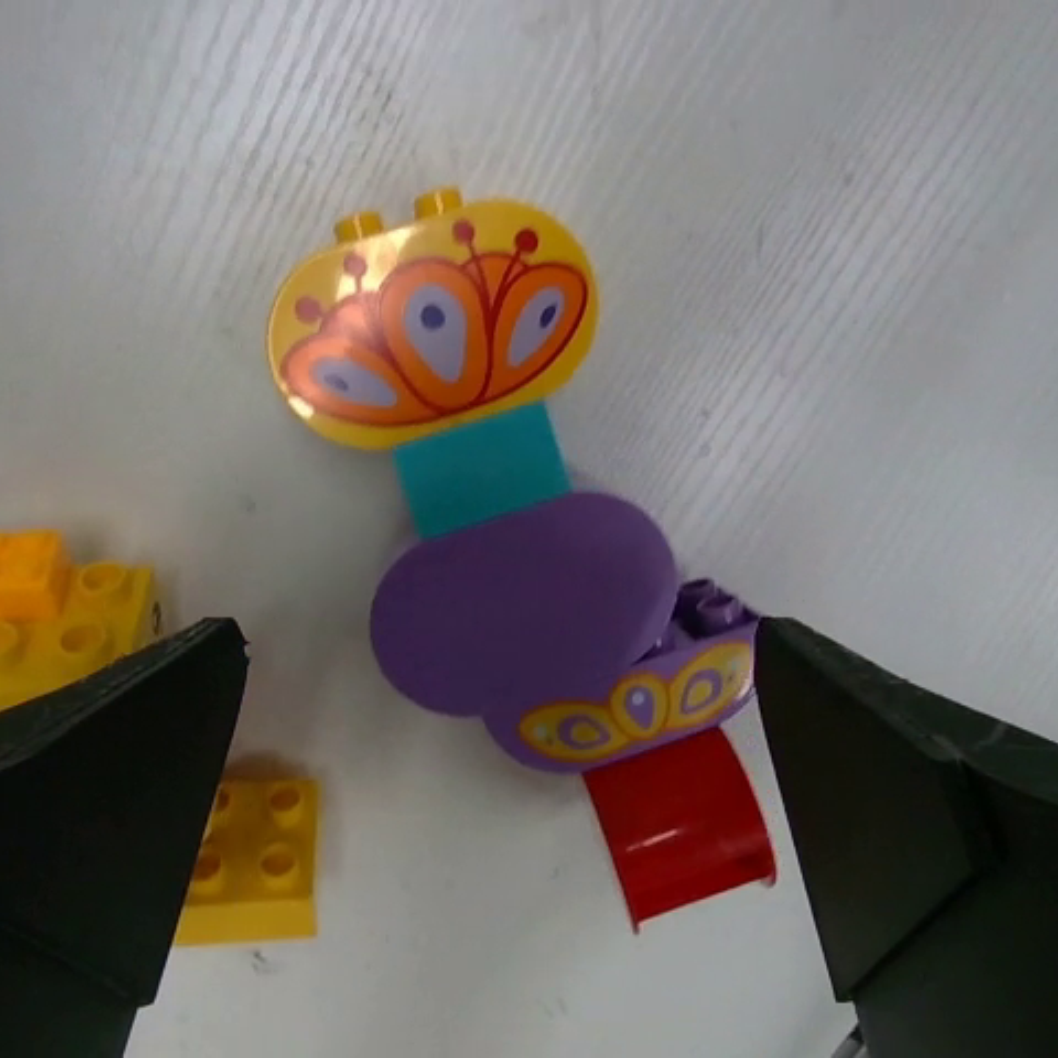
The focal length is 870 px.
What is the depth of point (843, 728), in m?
0.110
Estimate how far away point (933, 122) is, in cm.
19.6
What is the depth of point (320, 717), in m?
0.214
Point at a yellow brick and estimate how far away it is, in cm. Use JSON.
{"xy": [252, 876], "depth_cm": 19.0}
